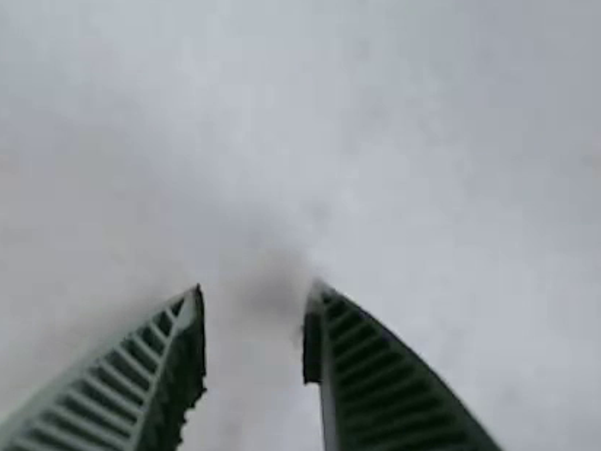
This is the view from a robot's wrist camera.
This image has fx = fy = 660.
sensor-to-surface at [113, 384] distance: 11.9 centimeters
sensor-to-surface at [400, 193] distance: 13.8 centimeters
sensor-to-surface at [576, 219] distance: 14.1 centimeters
